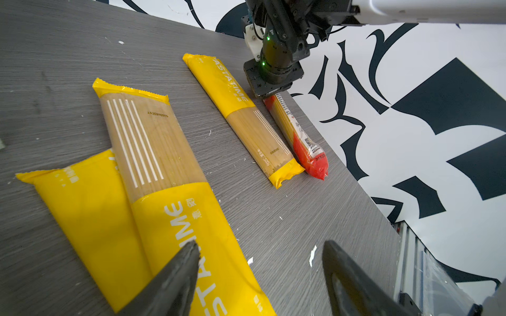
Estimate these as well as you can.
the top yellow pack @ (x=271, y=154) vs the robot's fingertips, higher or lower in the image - higher
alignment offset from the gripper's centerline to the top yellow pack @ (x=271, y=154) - right by 26 millimeters, down by 59 millimeters
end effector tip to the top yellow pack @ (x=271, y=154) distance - 230 millimeters
